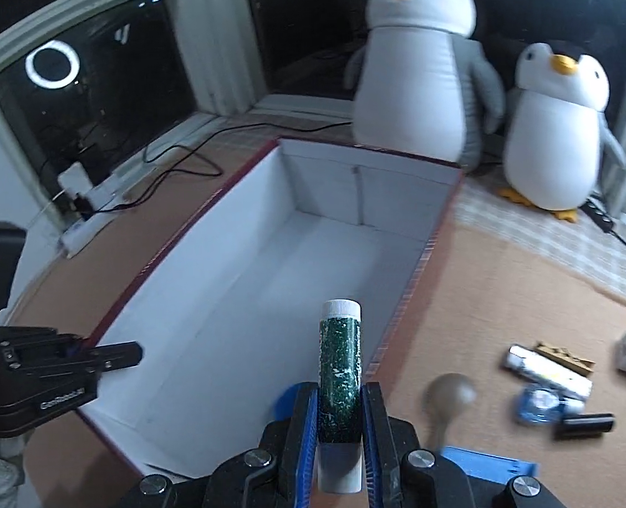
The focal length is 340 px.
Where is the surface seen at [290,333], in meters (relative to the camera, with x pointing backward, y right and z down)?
(-0.298, -0.021, 0.070)

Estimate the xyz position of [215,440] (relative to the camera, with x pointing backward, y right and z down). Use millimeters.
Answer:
(-239, -82, 147)

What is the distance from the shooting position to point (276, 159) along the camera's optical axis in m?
0.35

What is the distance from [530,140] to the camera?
12.36 inches

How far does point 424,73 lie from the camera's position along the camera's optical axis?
336mm

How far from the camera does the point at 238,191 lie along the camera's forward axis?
1.024 ft

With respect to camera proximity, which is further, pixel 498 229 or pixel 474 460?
pixel 498 229

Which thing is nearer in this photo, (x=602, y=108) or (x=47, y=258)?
(x=602, y=108)

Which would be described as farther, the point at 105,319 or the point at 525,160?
the point at 525,160

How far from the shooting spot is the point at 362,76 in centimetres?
41.1

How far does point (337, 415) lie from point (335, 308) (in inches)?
1.61

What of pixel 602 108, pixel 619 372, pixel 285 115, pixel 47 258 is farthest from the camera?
pixel 285 115

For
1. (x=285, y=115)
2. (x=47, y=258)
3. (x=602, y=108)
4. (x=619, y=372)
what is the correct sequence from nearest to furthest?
(x=619, y=372)
(x=602, y=108)
(x=47, y=258)
(x=285, y=115)

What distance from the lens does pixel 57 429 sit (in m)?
0.26

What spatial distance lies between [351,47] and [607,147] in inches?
31.32

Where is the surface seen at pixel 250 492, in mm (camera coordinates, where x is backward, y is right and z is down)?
(-62, -15, 53)

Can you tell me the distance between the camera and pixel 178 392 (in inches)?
10.72

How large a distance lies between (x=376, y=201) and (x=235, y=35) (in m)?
0.50

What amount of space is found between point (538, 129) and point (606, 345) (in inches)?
9.39

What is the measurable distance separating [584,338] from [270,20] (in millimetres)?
718

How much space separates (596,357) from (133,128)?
31.04 inches

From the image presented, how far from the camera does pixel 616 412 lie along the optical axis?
18.2 centimetres

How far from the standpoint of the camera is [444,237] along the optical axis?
252 millimetres
